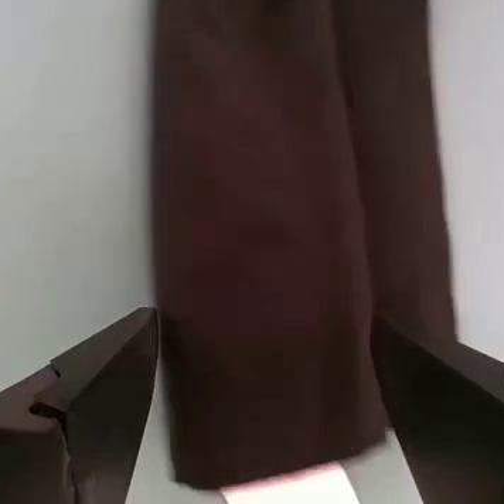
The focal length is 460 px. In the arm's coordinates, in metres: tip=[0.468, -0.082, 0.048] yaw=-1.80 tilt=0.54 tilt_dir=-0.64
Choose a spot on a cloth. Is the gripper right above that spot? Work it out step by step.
Cloth: at (302, 234)
Spot straight below the gripper: (234, 325)
Offset right in the image: about 0.020 m
Offset up in the image: about 0.026 m
Image right, in the arm's axes = (cos(yaw), sin(yaw)) = (cos(-1.80), sin(-1.80)) = (-0.227, -0.974)
Image up, in the arm's axes = (-sin(yaw), cos(yaw)) = (0.974, -0.227)
Move = offset right * image right + offset up * image up = 0.020 * (-0.227, -0.974) + 0.026 * (0.974, -0.227) = (0.021, -0.025) m
Target = tip + move = (0.468, -0.082) + (0.021, -0.025) = (0.489, -0.107) m
Distance to move = sqrt(0.021^2 + (-0.025)^2) = 0.033 m
Lined up (within 0.02 m)? 0.033 >= 0.02, so no
